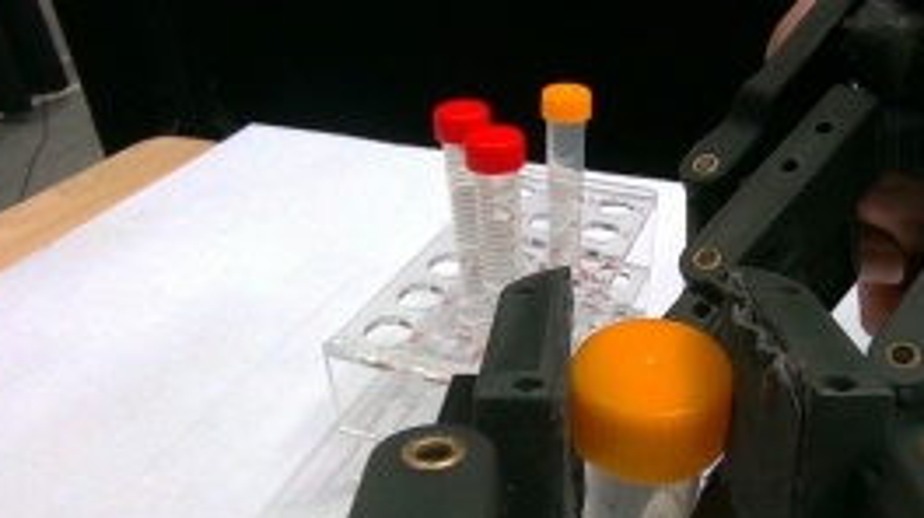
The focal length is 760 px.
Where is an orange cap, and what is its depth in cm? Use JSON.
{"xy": [652, 369], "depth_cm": 9.0}
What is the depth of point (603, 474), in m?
0.099
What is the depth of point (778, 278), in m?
0.096
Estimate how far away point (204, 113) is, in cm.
142.0
